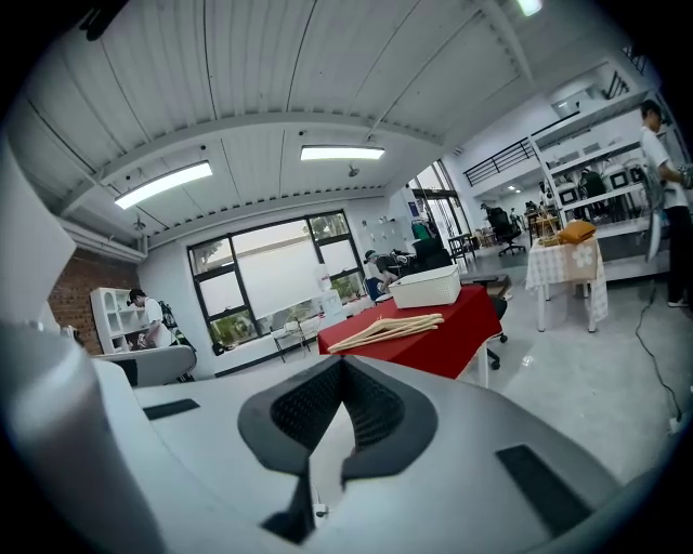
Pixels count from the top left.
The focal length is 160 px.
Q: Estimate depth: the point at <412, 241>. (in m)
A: 3.962 metres
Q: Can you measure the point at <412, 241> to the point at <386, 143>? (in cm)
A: 239.6 centimetres
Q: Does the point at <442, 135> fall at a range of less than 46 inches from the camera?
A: no
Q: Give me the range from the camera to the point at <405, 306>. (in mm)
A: 886 millimetres
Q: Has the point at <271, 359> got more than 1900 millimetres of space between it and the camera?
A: yes
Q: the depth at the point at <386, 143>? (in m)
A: 2.304 metres
